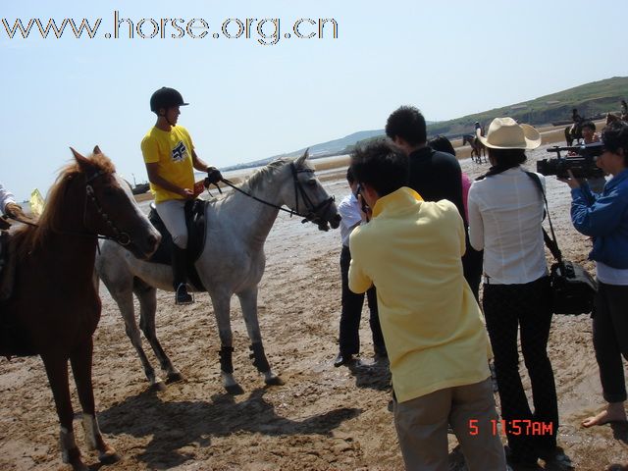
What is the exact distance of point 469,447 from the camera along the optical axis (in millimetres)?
2619

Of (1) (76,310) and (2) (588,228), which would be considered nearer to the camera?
(2) (588,228)

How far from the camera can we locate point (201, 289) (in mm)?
6578

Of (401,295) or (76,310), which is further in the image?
(76,310)

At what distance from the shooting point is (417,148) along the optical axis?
14.9 ft

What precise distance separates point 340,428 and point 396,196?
3.01 meters

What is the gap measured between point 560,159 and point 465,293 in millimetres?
1862

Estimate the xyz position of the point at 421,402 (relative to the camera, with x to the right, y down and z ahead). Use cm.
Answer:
(48, 75, 249)

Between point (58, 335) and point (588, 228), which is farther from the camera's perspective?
point (58, 335)

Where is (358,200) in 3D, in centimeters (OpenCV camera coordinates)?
(23, -18, 291)

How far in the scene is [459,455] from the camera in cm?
396

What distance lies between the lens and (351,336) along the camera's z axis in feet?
20.4

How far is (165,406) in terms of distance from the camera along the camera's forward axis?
20.1ft

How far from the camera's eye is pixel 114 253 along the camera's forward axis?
685cm

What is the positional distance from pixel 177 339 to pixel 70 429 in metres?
3.50

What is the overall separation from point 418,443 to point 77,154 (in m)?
3.62

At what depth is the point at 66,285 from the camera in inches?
183

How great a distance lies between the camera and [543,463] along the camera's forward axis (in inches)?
150

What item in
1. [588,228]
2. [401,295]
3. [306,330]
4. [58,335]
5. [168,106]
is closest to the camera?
[401,295]

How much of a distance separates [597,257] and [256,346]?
378cm

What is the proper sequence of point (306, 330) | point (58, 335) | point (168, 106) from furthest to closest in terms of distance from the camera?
point (306, 330) → point (168, 106) → point (58, 335)

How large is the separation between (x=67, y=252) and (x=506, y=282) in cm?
351

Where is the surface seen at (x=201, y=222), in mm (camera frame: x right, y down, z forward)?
(-1292, -152, 6371)
